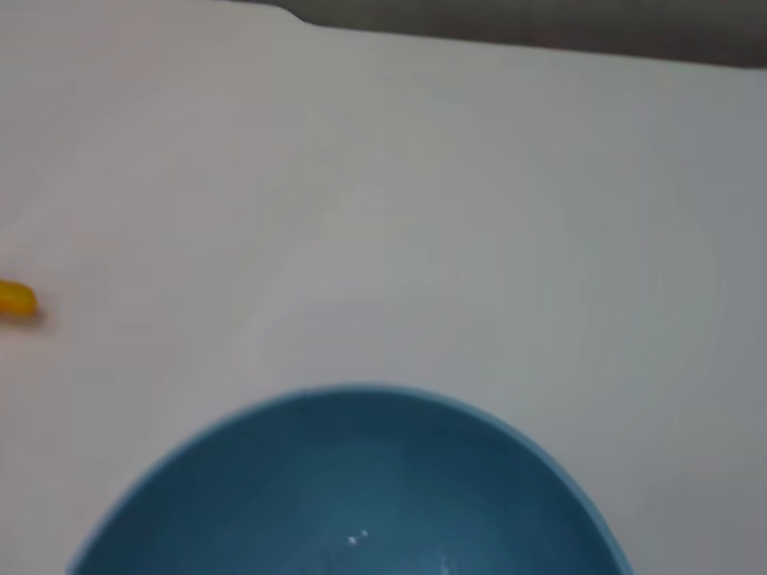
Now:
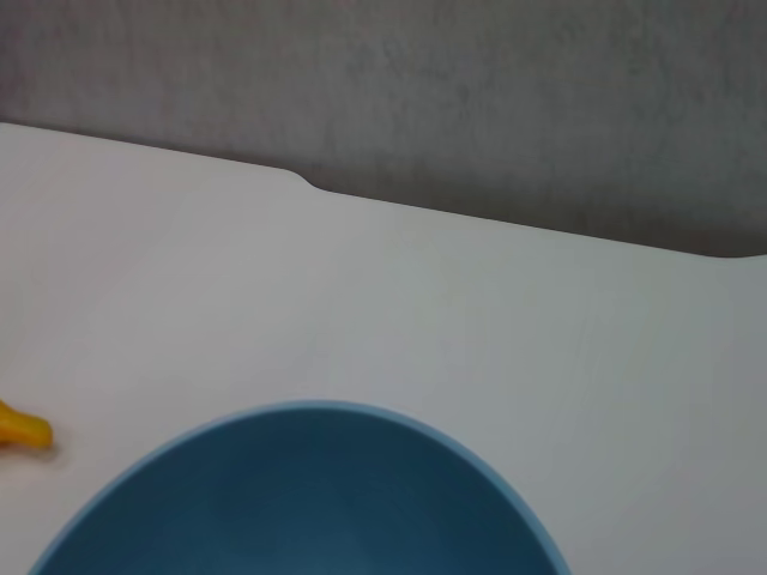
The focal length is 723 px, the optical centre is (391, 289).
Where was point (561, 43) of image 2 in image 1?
out of view
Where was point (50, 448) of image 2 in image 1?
[36, 314]
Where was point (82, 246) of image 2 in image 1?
[57, 101]
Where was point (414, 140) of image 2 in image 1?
out of view
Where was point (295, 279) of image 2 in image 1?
[290, 125]
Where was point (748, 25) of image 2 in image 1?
out of view
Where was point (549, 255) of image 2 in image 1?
[573, 81]
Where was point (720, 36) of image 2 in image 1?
out of view
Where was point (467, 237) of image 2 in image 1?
[480, 67]
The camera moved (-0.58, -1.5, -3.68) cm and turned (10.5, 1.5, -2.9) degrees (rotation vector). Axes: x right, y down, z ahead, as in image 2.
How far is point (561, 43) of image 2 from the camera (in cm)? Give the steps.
Same point in image 1: out of view, so can't triangulate
Depth by eye: about 47.7 cm
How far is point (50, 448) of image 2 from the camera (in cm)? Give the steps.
Same point in image 1: (36, 314)
Lens distortion: small
Without the rotation = (36, 314) rotated by (-10.5, -1.5, 2.9) degrees = (0, 431)
Parallax in x = 0 - 50 = -50 px
Pixels from centre = 0 - 391 = -391 px
Depth = (focal length * move right - pixels from centre * move ahead) / parallax = (723 * (-0.58) - (-391) * (-3.68)) / (-50) = (-419.34 - 1438.88) / (-50) = -1858.22 / (-50) = 37.2 cm
